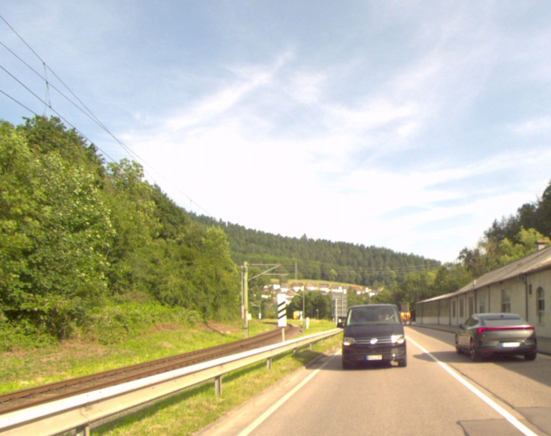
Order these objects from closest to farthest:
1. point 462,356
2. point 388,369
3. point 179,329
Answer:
point 388,369
point 462,356
point 179,329

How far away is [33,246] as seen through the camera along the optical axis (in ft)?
82.3

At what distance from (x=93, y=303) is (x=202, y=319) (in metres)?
26.4

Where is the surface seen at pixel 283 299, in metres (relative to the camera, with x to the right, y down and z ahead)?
(0.55, 4.04, 23.66)

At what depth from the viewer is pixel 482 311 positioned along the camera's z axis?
3879 cm

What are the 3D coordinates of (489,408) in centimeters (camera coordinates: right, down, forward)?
(376, 327, 730)

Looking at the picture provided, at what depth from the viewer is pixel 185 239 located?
68658 mm

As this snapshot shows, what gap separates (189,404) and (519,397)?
6343mm

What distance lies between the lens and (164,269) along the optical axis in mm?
60144

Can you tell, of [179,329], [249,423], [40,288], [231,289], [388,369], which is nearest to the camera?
[249,423]

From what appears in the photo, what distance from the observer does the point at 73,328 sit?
27.9m

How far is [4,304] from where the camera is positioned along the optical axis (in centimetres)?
2513

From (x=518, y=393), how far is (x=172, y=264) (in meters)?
51.8

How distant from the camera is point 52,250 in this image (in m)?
26.3

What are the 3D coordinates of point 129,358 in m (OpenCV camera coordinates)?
(-7.39, 7.52, 26.11)

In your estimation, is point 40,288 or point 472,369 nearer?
point 472,369

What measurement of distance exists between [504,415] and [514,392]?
7.44 feet

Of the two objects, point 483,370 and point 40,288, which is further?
point 40,288

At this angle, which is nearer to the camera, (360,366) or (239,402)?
(239,402)

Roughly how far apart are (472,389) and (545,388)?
5.19 feet

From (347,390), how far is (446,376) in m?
3.48

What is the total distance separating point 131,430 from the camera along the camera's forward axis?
6.74 m

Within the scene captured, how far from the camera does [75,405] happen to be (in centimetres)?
1014
